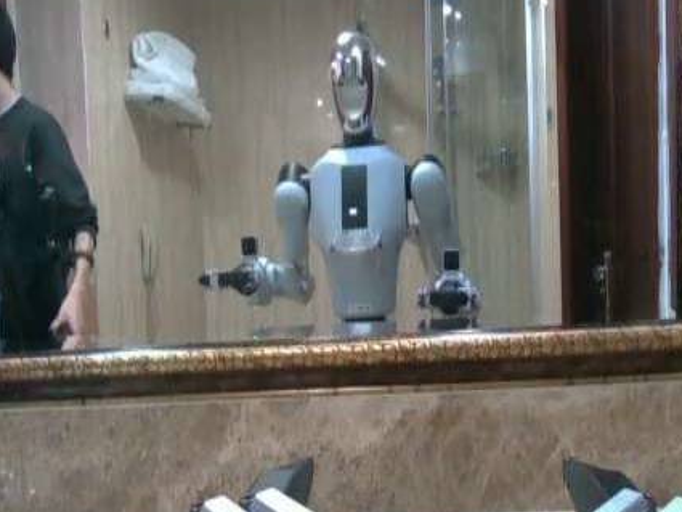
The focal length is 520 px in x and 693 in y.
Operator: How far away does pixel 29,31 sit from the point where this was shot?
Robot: around 2.43 m
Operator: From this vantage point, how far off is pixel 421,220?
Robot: around 1.55 m
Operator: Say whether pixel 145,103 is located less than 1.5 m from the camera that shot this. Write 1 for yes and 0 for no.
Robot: 0
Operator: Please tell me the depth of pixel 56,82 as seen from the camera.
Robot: around 2.41 m
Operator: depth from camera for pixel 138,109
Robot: around 2.75 m
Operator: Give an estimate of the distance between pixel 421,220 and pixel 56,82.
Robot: around 1.73 m
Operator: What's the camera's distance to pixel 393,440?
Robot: around 0.66 m
